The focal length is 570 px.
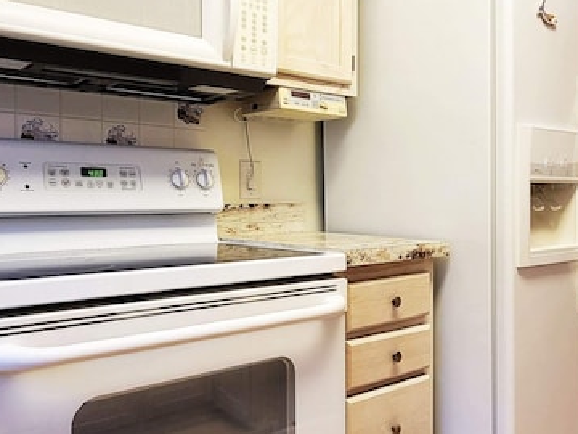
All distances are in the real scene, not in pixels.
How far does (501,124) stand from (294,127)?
778 mm

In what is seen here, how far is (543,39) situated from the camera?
1.51 m

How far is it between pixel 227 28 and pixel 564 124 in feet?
3.16

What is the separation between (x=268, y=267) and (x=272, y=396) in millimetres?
286

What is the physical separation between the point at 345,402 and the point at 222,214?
0.73 m

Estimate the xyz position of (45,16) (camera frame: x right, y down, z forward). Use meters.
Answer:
(-0.48, -0.40, 1.16)

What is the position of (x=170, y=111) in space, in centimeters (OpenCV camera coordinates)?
(-35, -31, 173)

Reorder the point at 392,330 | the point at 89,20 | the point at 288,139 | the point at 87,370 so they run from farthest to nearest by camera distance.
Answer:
the point at 288,139 → the point at 392,330 → the point at 89,20 → the point at 87,370

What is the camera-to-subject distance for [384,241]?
1.57 meters

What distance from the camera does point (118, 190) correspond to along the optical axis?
153 cm

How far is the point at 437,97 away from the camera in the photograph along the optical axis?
1603 millimetres

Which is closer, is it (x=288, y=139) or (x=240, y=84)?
(x=240, y=84)

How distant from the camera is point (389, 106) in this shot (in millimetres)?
1757

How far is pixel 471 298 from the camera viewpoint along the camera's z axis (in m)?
1.54

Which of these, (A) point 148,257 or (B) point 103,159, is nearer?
(A) point 148,257

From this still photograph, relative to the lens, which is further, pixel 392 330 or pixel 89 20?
pixel 392 330

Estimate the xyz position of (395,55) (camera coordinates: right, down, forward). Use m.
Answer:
(0.33, -0.49, 1.73)

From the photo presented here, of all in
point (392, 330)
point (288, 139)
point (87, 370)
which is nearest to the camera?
point (87, 370)

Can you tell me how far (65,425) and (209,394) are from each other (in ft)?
0.94

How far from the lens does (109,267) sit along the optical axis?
109 centimetres

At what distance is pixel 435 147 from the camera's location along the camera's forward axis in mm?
1613

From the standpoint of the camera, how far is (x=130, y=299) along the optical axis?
1.02 metres

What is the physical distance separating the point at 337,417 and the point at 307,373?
15 centimetres
